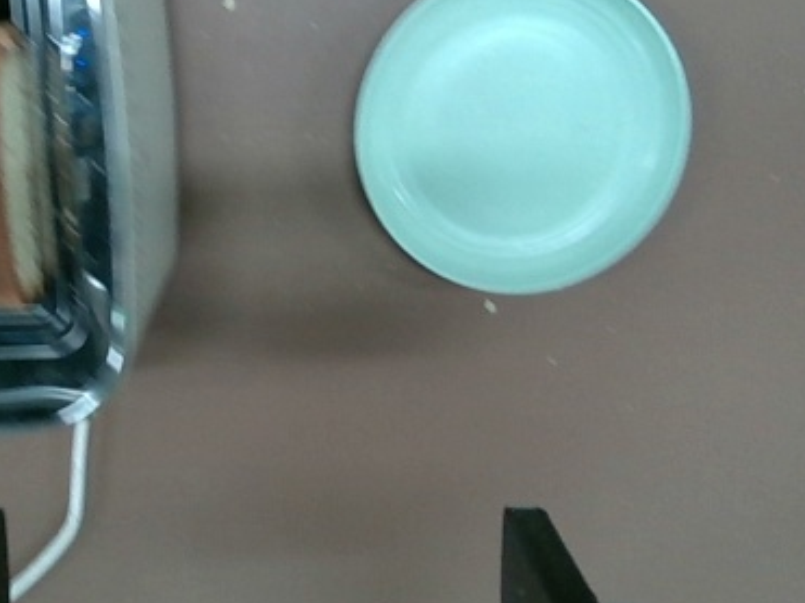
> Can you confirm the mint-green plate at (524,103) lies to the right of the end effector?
Yes
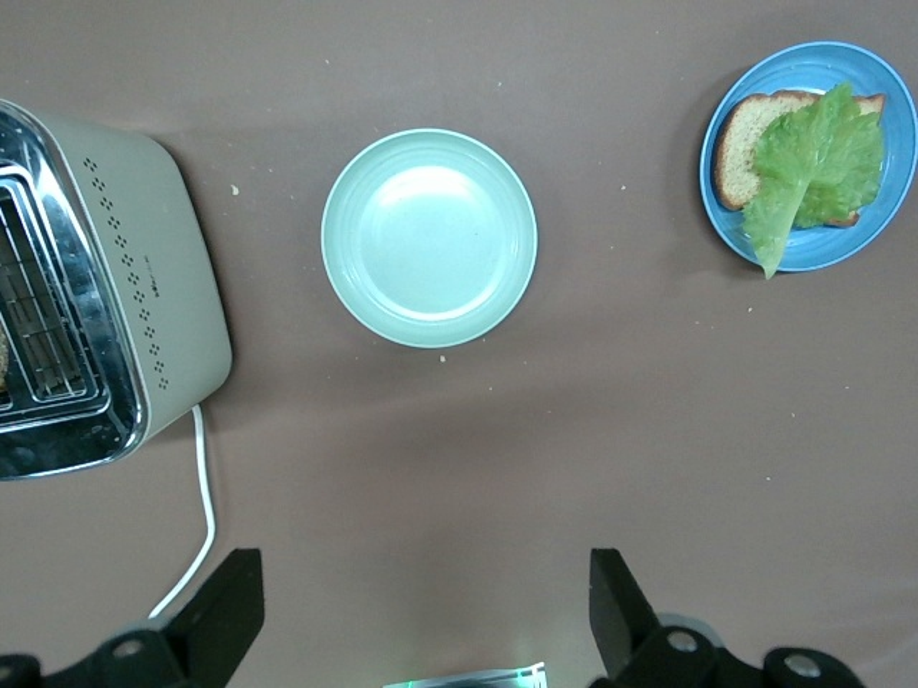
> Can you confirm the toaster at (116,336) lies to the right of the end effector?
No
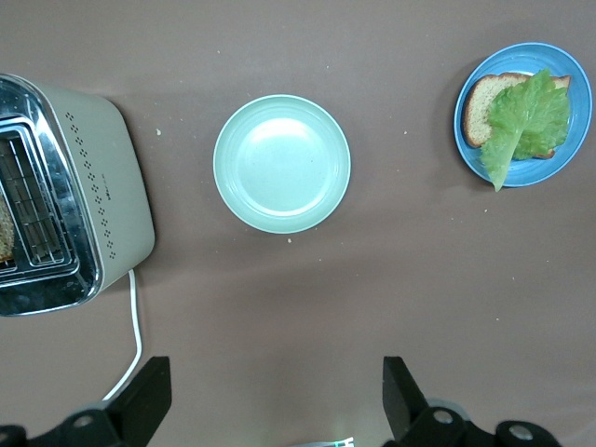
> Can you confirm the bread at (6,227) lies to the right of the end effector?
No
